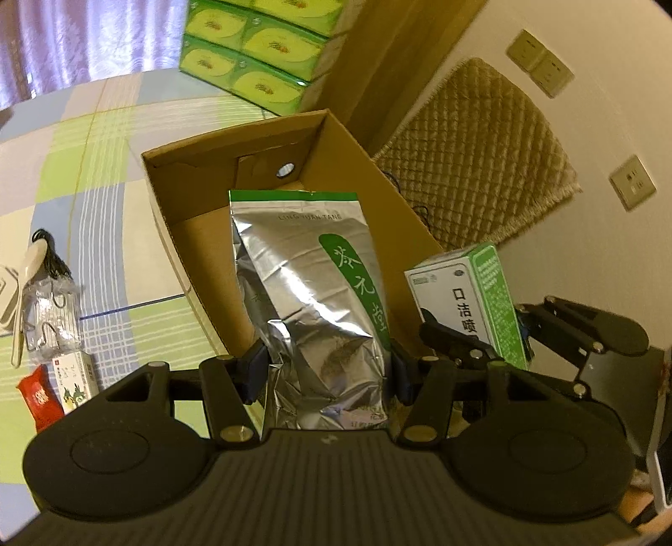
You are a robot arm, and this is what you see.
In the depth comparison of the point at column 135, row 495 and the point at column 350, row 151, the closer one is the point at column 135, row 495.
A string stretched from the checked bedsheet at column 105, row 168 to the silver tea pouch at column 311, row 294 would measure 15.8 inches.
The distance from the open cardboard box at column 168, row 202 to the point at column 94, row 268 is 4.8 inches.
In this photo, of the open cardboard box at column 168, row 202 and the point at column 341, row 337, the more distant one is the open cardboard box at column 168, row 202.
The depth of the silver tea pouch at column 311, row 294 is 4.8 inches.
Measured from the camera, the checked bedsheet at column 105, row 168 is 13.3 inches away.
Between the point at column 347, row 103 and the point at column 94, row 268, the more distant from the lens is the point at column 347, row 103.
